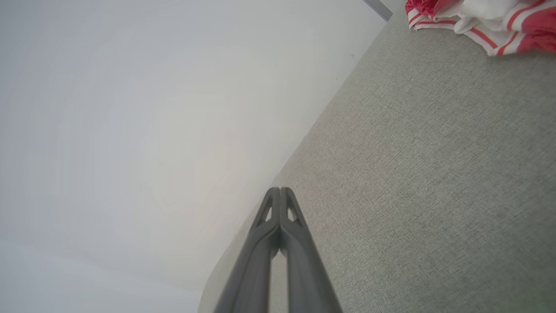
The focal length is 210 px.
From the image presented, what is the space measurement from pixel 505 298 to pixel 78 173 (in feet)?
2.664

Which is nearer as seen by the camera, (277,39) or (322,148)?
(322,148)

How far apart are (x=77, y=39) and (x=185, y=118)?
266 mm

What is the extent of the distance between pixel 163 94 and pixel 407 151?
0.530 m

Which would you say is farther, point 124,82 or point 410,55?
point 124,82

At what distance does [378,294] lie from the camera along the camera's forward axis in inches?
6.45

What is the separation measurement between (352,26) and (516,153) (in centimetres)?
48.8

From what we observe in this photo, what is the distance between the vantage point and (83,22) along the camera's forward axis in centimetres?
41.6

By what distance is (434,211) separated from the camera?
0.152 metres

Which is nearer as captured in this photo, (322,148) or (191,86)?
(322,148)

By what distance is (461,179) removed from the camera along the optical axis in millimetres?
144

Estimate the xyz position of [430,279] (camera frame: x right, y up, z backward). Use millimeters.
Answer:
(103, -82, -139)

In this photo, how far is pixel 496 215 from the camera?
12.1 centimetres

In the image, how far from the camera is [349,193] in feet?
0.763

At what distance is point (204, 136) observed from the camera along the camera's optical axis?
578mm

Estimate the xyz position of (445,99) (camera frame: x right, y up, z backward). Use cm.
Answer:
(14.4, 4.9, -17.9)

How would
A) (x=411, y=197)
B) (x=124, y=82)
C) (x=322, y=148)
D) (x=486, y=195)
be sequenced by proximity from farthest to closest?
(x=124, y=82) → (x=322, y=148) → (x=411, y=197) → (x=486, y=195)

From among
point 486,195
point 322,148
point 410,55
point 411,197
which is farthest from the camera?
point 322,148

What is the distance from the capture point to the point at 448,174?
0.153m

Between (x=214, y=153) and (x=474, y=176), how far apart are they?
55.6 cm

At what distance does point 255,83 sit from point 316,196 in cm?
36.2

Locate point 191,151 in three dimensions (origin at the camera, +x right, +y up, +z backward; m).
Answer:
(-0.236, 0.015, -0.590)

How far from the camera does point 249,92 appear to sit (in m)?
0.545
